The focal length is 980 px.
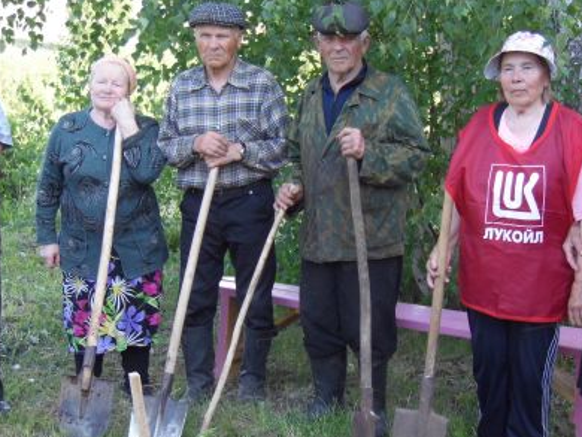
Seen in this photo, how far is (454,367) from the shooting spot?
17.1 ft

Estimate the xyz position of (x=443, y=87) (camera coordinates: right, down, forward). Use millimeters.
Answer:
(765, -656, 4878)

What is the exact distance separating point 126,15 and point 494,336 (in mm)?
2760

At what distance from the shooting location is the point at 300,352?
18.1 ft

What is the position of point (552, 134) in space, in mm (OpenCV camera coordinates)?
(964, -308, 3581)

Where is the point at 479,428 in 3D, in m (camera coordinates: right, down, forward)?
(0.77, 0.86, 3.98)

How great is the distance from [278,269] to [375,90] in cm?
209

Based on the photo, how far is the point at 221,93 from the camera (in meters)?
4.41

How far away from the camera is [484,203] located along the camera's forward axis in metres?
3.67

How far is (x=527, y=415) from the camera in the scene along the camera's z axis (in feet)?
12.5

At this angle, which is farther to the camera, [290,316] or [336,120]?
[290,316]

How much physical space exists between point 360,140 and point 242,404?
1541mm

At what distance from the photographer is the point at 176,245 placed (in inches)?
303

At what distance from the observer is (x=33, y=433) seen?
173 inches

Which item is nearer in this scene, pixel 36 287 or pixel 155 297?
pixel 155 297

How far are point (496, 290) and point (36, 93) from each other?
32.8 ft

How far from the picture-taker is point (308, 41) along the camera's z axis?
182 inches

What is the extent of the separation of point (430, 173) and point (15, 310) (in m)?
2.93

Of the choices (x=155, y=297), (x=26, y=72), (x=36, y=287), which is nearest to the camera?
(x=155, y=297)

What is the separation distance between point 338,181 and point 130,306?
3.86 ft

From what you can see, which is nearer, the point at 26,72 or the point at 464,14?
the point at 464,14

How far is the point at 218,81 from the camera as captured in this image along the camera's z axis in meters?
4.42

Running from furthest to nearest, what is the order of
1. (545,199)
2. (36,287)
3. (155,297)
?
(36,287) → (155,297) → (545,199)
